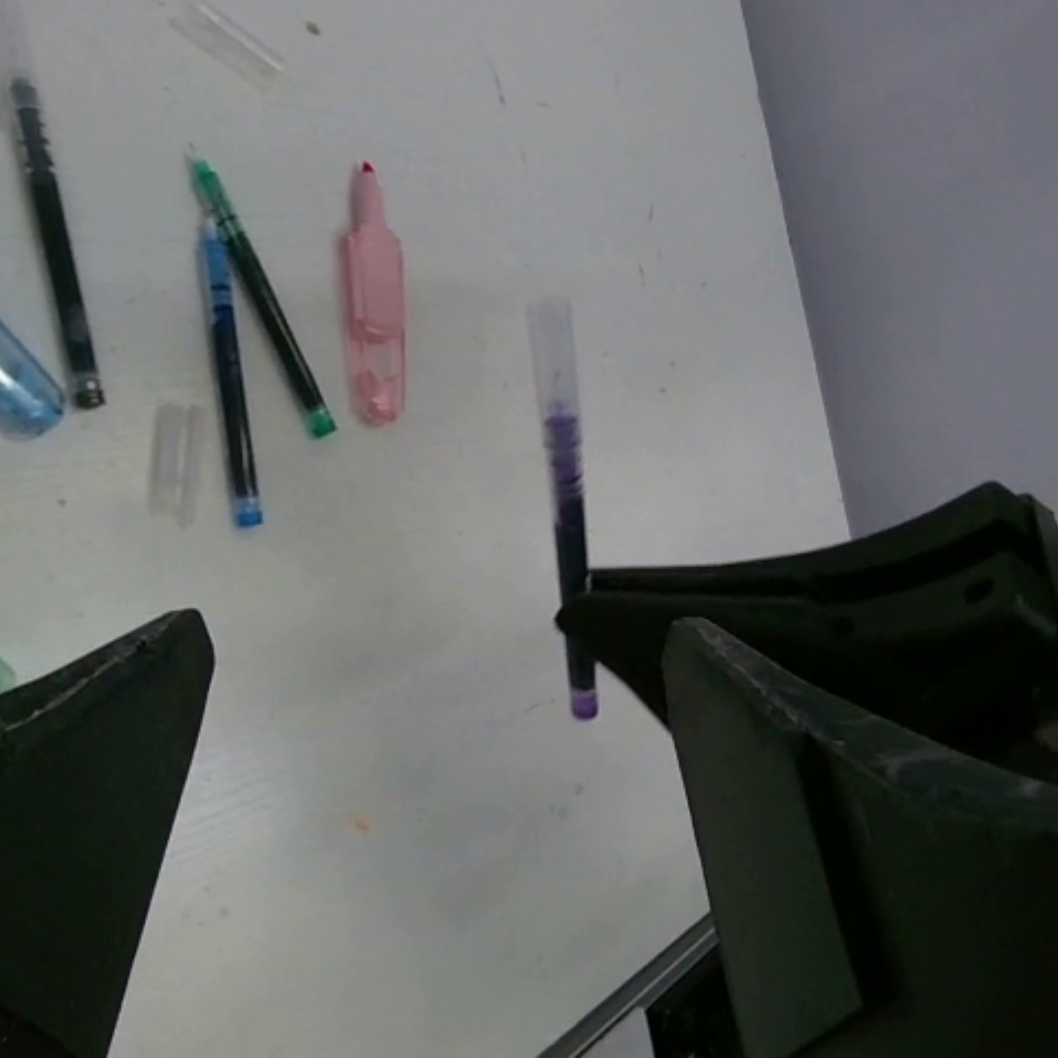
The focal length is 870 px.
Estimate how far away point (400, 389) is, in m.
0.378
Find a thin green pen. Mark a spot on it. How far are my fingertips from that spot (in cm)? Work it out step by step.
Where the fingertips would meet: pixel (432, 634), depth ≈ 14.9 cm
Thin green pen: pixel (243, 254), depth ≈ 33.9 cm
Forward = object depth - fingertip depth = 33.9 - 14.9 = 19.0 cm
Right of the fingertips ≈ -8.1 cm
Down from the fingertips ≈ -12.8 cm
Distance = √(forward² + right² + down²) = √(19.0² + (-8.1)² + (-12.8)²) = 24.3 cm
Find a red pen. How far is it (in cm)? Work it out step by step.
Location: (371, 247)
Edge pixels: (371, 164), (378, 421)
Span in the image = √((378 - 371)² + (421 - 164)²) = 257 px
True span ≈ 11.6 cm
Depth = focal length × true span / span in the image = 870 × 11.6 / 257 = 39.3 cm
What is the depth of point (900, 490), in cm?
67.0
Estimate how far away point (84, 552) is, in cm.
29.6
